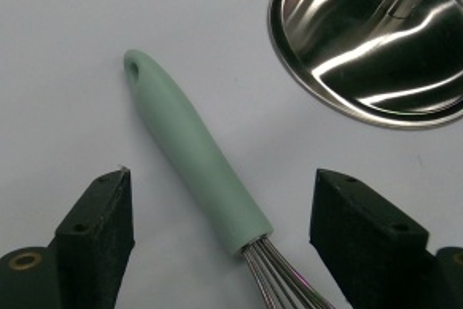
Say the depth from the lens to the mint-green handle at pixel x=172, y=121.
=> Maybe 16.8 centimetres.
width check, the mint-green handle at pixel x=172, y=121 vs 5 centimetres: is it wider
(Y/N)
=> N
